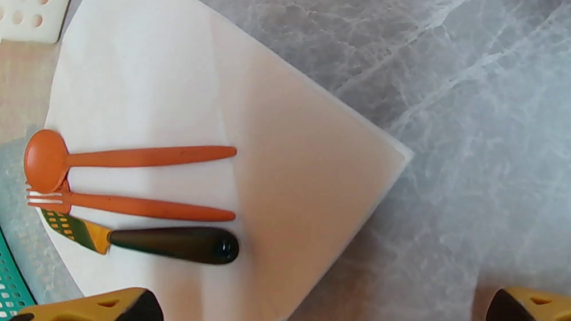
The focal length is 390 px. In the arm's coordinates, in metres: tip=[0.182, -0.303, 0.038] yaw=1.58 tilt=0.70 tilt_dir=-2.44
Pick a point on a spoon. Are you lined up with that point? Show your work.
Spoon: at (48, 160)
Going straight down, the gripper lands at: (341, 262)
Error right in the image: about -0.183 m
Error up in the image: about 0.027 m
Image right, in the arm's axes = (cos(yaw), sin(yaw)) = (cos(1.58), sin(1.58)) = (-0.009, 1.000)
Image up, in the arm's axes = (-sin(yaw), cos(yaw)) = (-1.000, -0.009)
Move = error right * image right + error up * image up = -0.183 * (-0.009, 1.000) + 0.027 * (-1.000, -0.009) = (-0.025, -0.183) m
Goal = tip + move = (0.182, -0.303) + (-0.025, -0.183) = (0.157, -0.486) m
Distance to move = sqrt((-0.025)^2 + (-0.183)^2) = 0.185 m
Lined up (within 0.02 m)? 0.185 >= 0.02, so no
